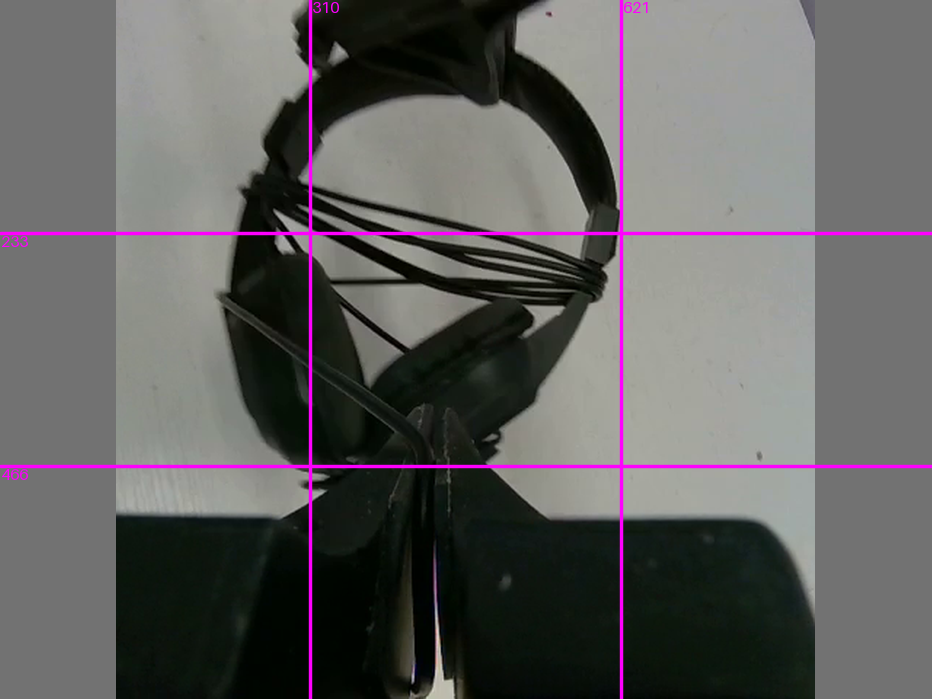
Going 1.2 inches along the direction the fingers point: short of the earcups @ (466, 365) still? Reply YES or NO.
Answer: YES.
